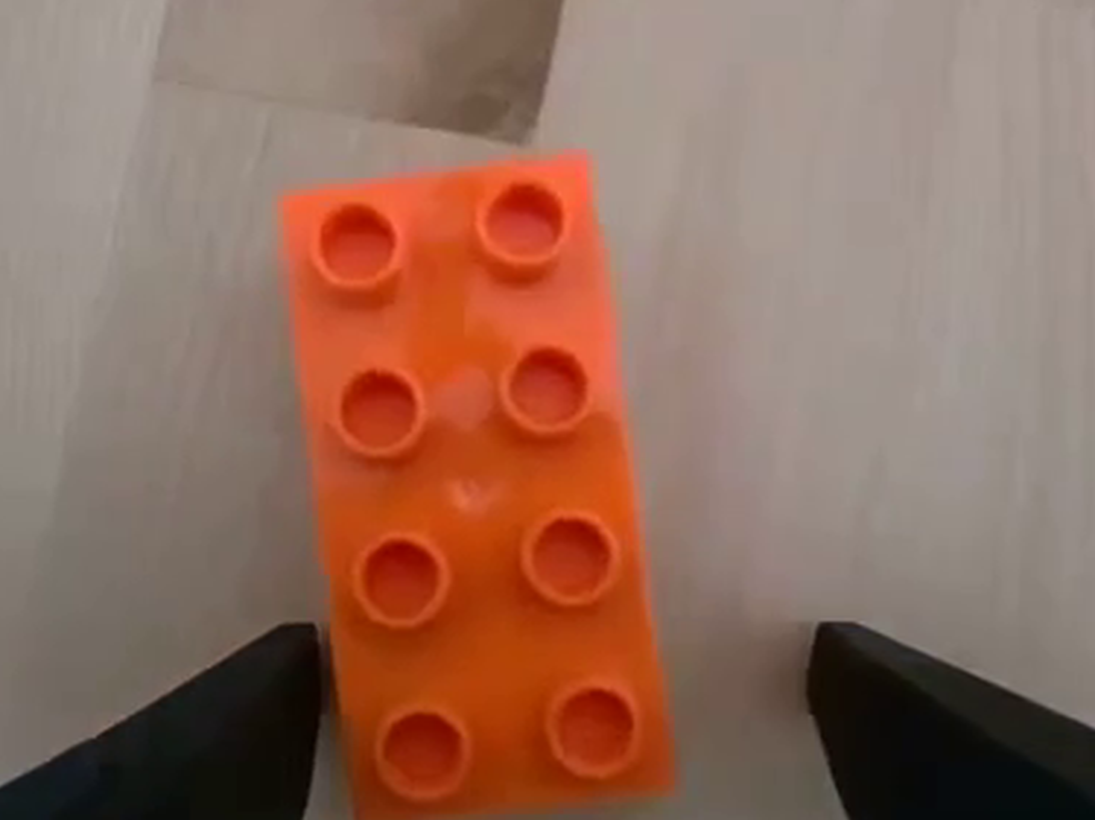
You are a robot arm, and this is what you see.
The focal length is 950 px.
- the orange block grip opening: 1.2 inches
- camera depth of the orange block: 3.7 inches
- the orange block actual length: 2.5 inches
